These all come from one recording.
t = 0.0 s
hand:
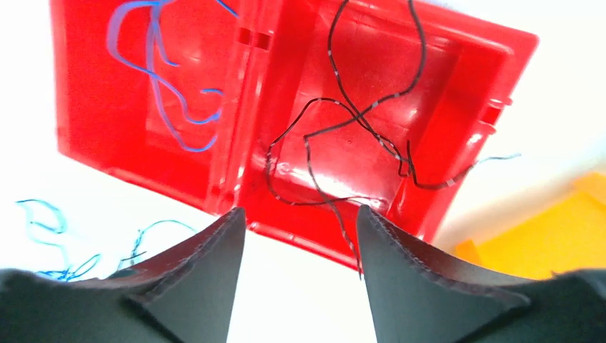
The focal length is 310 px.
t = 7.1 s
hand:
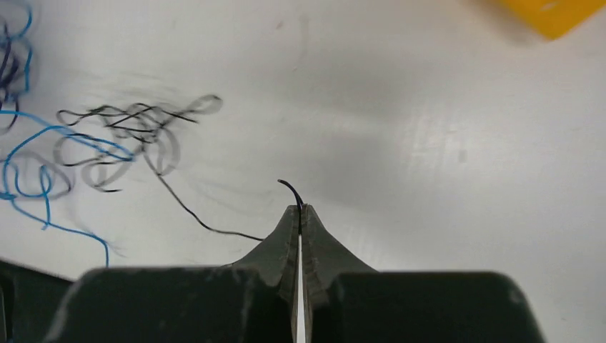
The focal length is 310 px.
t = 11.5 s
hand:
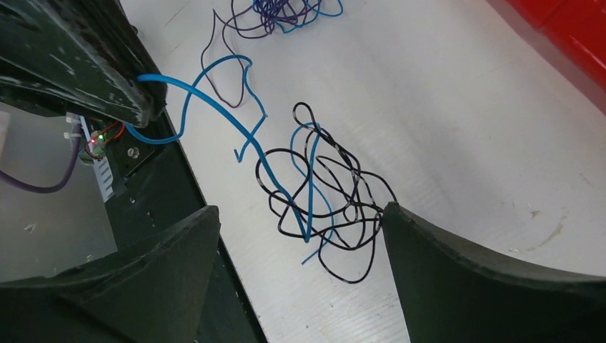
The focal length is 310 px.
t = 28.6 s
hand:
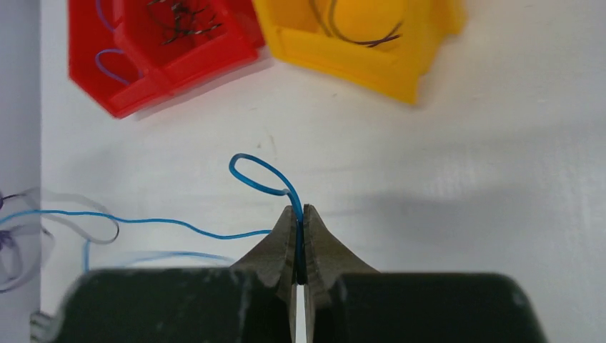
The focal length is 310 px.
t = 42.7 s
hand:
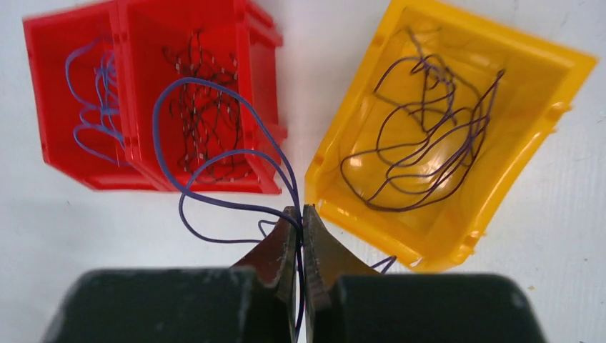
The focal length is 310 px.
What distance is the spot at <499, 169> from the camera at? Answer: about 19.1cm
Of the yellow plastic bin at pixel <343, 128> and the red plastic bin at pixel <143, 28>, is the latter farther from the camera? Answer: yes
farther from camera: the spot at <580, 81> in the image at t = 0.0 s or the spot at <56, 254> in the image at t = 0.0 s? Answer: the spot at <56, 254> in the image at t = 0.0 s
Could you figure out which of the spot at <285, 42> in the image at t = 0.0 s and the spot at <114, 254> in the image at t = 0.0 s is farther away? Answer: the spot at <114, 254> in the image at t = 0.0 s
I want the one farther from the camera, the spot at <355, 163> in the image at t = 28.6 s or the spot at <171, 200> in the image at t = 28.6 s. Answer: the spot at <171, 200> in the image at t = 28.6 s
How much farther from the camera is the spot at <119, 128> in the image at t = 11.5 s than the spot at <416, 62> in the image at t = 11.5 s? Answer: about 12.7cm
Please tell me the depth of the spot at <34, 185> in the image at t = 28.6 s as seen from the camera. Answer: about 64.3cm
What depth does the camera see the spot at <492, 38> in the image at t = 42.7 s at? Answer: about 18.2cm
